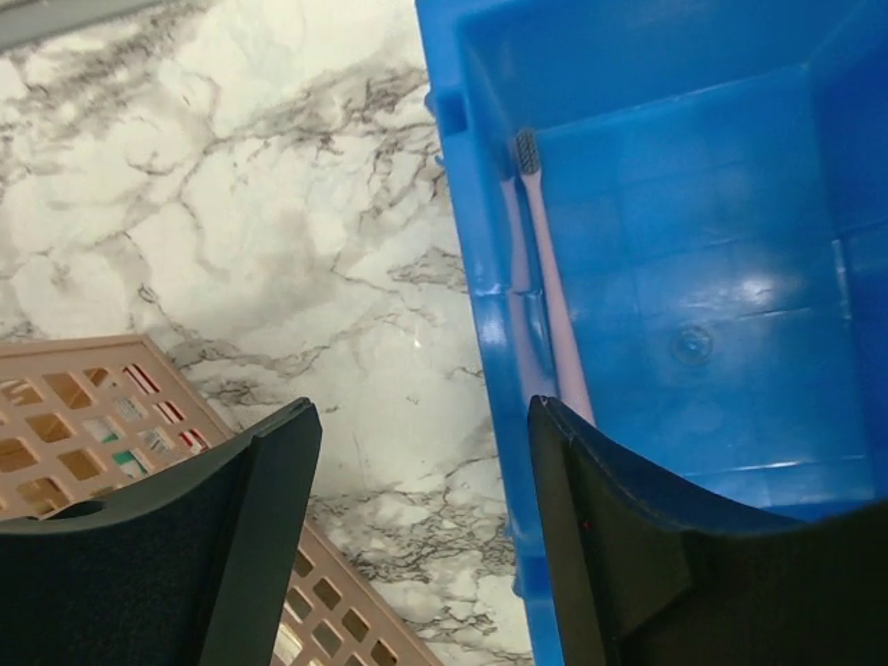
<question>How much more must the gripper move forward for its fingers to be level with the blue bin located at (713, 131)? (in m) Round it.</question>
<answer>0.14 meters.</answer>
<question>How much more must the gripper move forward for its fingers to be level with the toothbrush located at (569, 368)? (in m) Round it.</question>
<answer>0.07 meters.</answer>
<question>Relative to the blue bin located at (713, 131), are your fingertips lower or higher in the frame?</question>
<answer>Lower.</answer>
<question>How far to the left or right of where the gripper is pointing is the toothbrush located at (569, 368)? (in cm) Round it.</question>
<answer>Right: 6 centimeters.</answer>
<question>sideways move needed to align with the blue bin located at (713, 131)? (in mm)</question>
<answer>Right: 124 millimeters.</answer>
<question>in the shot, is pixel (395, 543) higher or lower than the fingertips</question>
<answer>Lower.</answer>
